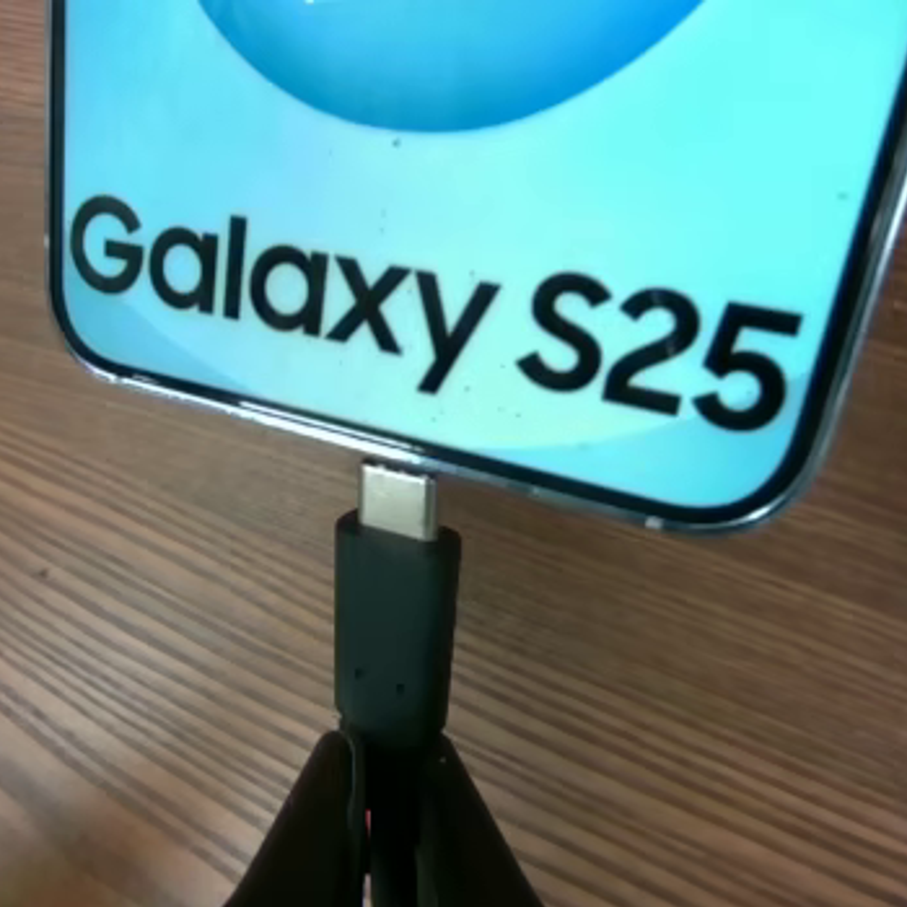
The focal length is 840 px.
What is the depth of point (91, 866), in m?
0.309
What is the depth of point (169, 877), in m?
0.295
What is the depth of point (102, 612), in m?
0.307
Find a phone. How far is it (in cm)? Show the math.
Location: (475, 234)
Endpoints: (50, 264), (884, 264)
Apparent size = 884 - 50 = 834 px
Real size ≈ 7.1 cm
Distance = focal length · real size / apparent size = 840 · 7.1 / 834 = 7.2 cm
